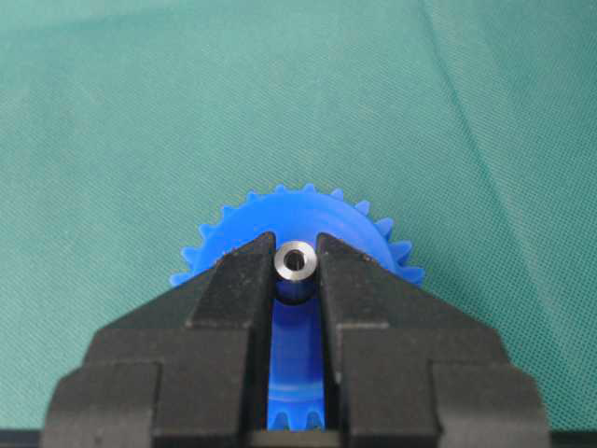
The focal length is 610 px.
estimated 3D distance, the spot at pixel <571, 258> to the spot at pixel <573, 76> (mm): 82
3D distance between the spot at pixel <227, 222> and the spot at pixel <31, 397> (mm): 97
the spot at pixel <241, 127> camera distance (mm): 250
